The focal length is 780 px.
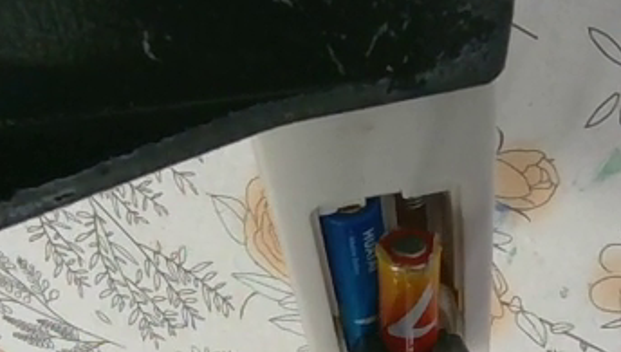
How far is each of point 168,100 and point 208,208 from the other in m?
0.133

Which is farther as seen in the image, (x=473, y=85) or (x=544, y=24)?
(x=544, y=24)

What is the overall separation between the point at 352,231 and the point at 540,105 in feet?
0.236

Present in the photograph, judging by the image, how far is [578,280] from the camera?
187 millimetres

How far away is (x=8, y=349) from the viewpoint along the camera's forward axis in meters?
0.276

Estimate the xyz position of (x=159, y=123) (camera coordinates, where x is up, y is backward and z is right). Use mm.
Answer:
(5, -87, -16)

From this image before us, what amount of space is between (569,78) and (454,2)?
0.090 meters

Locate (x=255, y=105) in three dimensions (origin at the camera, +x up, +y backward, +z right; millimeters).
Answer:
(8, -89, -6)

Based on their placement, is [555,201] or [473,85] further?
[555,201]

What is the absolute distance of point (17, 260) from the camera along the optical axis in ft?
0.837

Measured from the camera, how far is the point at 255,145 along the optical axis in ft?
0.360

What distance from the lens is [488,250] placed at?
129mm

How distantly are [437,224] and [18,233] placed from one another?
16.2cm

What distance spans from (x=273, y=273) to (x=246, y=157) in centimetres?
3.5

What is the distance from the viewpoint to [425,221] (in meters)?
0.129

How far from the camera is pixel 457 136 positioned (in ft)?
0.365

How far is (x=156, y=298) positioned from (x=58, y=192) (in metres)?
0.163

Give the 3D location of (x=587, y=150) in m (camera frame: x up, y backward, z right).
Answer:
(0.006, -0.172, 0.063)

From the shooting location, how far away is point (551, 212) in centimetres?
18.2

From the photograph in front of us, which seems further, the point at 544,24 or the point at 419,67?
the point at 544,24

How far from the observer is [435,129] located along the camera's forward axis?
4.34 inches
